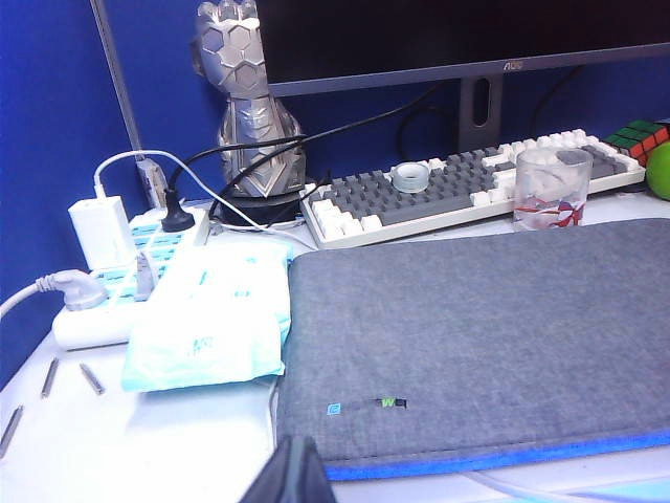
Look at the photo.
distance between the power strip at (115,294) and the gray bag at (492,335) (inches) = 13
the surface at (5,202) z distance from camera (inches) = 17
the power strip at (115,294) observed depth (inches) = 18
